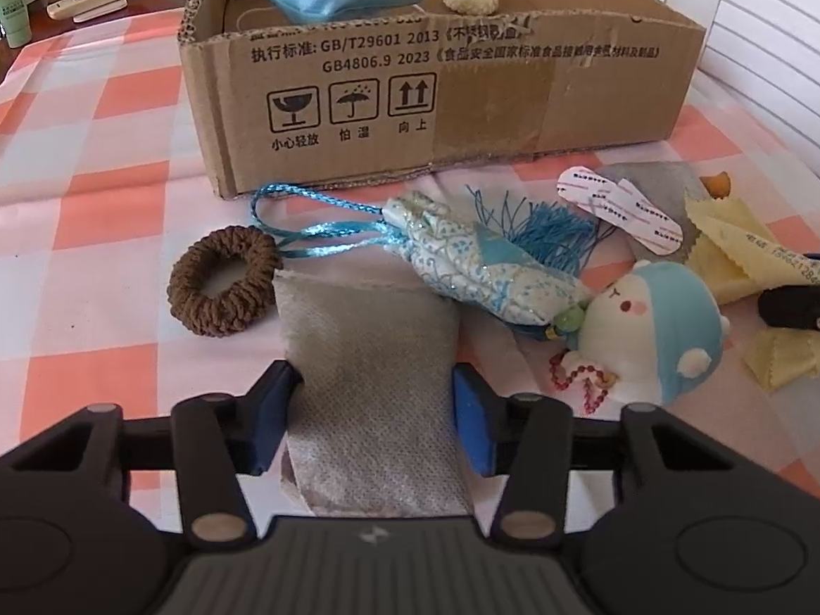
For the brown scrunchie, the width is 1.8 inches.
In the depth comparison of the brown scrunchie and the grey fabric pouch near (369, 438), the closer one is the grey fabric pouch.
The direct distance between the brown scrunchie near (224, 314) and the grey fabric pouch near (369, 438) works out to 2.8 inches.
